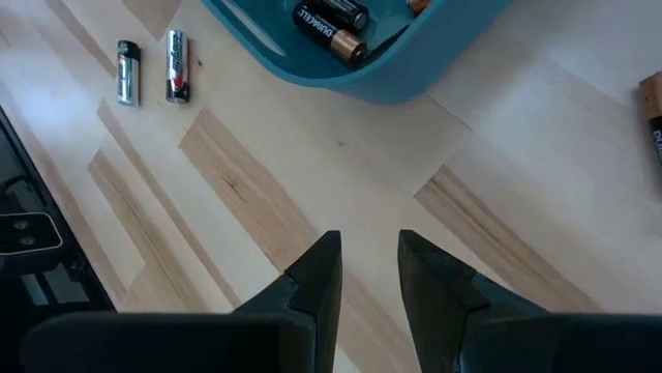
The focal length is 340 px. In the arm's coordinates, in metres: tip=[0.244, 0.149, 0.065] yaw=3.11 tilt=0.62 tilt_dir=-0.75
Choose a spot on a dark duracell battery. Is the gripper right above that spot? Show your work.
Dark duracell battery: pixel (334, 37)
Going straight down, the gripper lands at: (419, 230)
Gap right in the picture ≈ -0.039 m
Gap up in the picture ≈ 0.101 m
Picture right, in the arm's axes = (cos(yaw), sin(yaw)) = (cos(3.11), sin(3.11)) = (-1.000, 0.032)
Picture up, in the arm's axes = (-sin(yaw), cos(yaw)) = (-0.032, -1.000)
Move = gap right × picture right + gap up × picture up = -0.039 × (-1.000, 0.032) + 0.101 × (-0.032, -1.000) = (0.036, -0.102) m
Target = tip + move = (0.244, 0.149) + (0.036, -0.102) = (0.280, 0.047) m
Distance to move = √(0.036² + (-0.102)²) = 0.108 m
Lined up (within 0.02 m)? 0.108 ≥ 0.02, so no
